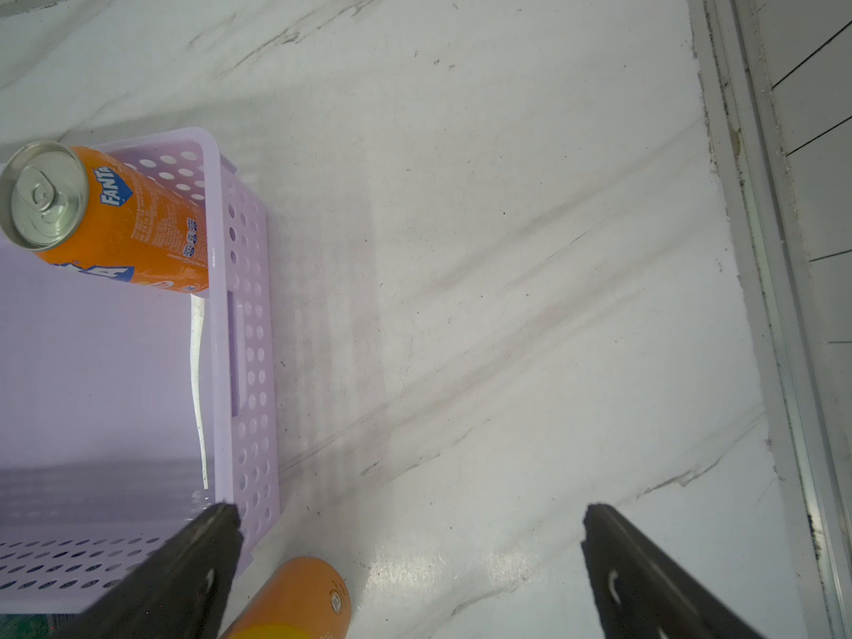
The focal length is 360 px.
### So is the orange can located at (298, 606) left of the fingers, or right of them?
left

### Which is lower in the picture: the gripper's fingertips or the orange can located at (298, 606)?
the orange can located at (298, 606)

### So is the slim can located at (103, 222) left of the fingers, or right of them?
left

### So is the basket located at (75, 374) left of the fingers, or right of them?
left

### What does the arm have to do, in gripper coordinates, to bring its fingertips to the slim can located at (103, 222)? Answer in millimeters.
167 millimeters left / 46 millimeters up / 129 millimeters forward

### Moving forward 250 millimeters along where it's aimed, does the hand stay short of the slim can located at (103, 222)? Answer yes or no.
no

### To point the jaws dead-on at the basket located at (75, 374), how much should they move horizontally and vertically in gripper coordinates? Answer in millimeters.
287 millimeters left / 85 millimeters down

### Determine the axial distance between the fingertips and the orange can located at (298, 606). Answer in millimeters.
54 millimeters

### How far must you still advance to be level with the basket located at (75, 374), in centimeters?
18.6 centimeters

